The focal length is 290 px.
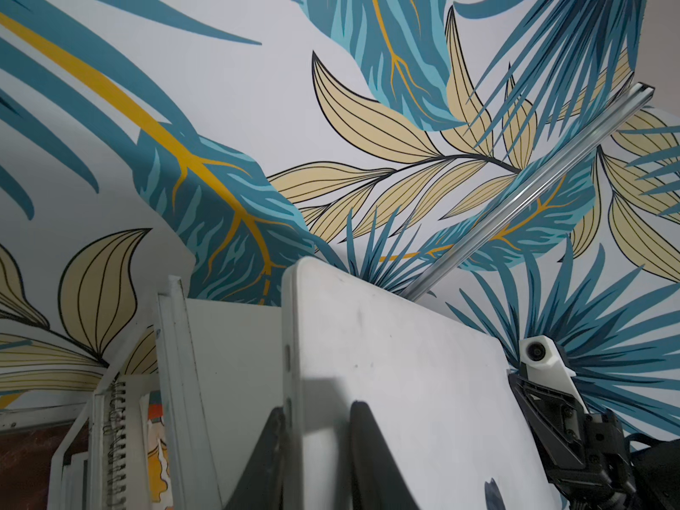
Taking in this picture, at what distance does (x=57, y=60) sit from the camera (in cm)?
18.0

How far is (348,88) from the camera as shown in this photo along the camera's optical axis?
311 millimetres

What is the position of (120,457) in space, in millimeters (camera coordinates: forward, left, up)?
(262, 215, -185)

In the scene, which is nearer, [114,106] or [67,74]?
[67,74]

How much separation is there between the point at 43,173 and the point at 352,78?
295 millimetres

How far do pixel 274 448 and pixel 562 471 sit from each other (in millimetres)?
328

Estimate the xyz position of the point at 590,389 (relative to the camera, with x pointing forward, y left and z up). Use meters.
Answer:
(0.552, -0.447, -0.226)

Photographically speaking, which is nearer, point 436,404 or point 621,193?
point 436,404

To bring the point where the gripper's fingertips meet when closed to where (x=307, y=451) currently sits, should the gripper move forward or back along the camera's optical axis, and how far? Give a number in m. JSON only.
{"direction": "back", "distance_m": 0.021}

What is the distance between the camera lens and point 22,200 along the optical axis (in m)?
0.221

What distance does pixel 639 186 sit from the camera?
57.1cm

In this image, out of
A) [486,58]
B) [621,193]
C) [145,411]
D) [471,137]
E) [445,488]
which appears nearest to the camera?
[445,488]

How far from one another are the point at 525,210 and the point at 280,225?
56.9 cm

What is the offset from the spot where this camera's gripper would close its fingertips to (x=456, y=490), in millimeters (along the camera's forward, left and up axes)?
(42, -61, -52)

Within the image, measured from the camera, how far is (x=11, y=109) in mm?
183

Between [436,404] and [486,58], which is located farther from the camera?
[486,58]

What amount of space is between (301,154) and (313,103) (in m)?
0.056

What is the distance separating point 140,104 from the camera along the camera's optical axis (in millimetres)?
222

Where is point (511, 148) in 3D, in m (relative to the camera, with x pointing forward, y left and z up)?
(0.555, -0.314, 0.185)

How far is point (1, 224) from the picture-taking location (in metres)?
0.224

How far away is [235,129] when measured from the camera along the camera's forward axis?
0.909ft

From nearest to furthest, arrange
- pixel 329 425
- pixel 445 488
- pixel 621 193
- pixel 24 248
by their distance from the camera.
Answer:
1. pixel 329 425
2. pixel 445 488
3. pixel 24 248
4. pixel 621 193

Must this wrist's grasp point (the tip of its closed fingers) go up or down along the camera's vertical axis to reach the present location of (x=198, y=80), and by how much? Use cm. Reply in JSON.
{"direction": "up", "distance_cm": 18.8}

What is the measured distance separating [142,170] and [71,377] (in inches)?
13.50

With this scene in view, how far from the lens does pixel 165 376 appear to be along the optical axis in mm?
206

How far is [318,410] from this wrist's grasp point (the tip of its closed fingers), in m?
0.014

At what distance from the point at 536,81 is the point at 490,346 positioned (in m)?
0.404
